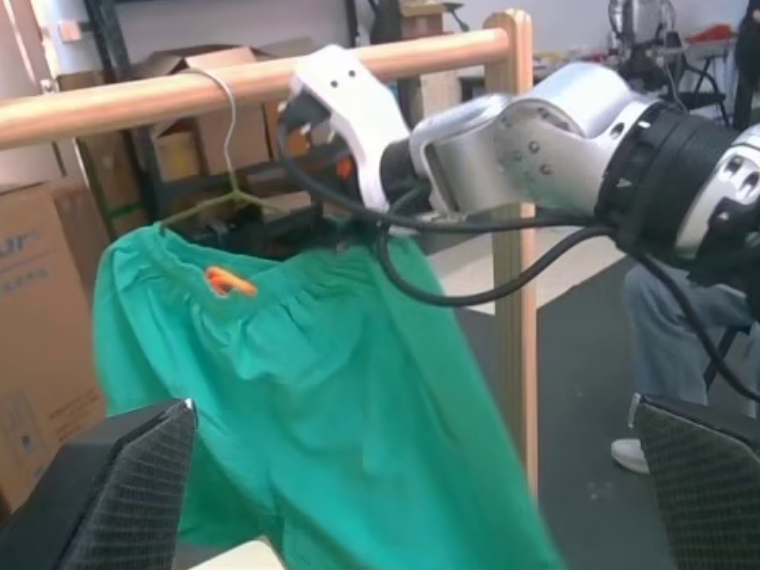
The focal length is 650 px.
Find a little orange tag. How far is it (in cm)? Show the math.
Location: (226, 278)
Endpoints: (207, 280), (251, 282)
Size in pixels = √((251 - 207)² + (282 - 280)²) = 44 px
Real size ≈ 3.2 cm
Distance from the camera = focal length · real size / size in pixels = 650 · 3.2 / 44 = 47.3 cm
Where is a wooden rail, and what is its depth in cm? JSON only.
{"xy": [85, 111], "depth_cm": 38.8}
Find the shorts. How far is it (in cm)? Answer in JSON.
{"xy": [332, 440], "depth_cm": 48.6}
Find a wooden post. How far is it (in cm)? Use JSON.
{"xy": [520, 374], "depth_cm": 66.0}
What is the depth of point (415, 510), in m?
0.49
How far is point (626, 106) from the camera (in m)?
0.30
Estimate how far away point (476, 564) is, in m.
0.48
